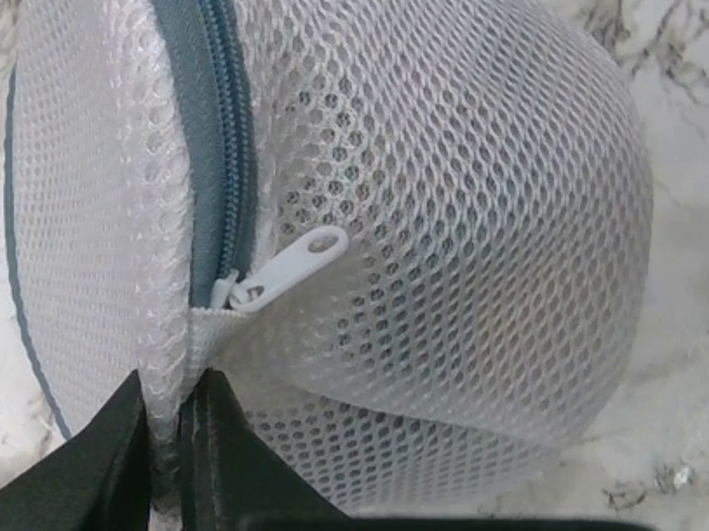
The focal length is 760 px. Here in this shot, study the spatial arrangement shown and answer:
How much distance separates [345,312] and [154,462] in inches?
2.12

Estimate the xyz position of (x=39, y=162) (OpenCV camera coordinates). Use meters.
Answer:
(-0.074, -0.025, 0.170)

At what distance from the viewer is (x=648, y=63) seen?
0.314 m

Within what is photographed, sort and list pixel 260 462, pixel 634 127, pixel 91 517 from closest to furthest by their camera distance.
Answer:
pixel 91 517 → pixel 260 462 → pixel 634 127

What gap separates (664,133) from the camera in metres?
0.306

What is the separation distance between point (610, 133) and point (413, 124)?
5.7cm

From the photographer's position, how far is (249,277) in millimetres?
117

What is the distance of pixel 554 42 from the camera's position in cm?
17.9

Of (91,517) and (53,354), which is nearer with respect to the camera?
(91,517)

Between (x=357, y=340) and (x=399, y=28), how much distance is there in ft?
0.194

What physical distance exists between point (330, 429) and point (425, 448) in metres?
0.027

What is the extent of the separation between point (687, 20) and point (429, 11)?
201 millimetres

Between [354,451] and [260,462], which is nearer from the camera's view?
[260,462]

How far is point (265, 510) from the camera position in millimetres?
78

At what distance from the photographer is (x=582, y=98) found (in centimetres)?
17.6

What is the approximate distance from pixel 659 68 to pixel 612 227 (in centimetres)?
16.2

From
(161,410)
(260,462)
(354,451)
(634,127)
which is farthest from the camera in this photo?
(634,127)

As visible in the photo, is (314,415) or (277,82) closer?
(277,82)

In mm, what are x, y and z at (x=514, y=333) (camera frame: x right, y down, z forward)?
(32, 14, 166)

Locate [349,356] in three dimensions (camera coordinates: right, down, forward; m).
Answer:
(-0.002, 0.017, 0.147)

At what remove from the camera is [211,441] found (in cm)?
10.0

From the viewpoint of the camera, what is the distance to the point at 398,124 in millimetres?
140

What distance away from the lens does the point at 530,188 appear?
0.159 m
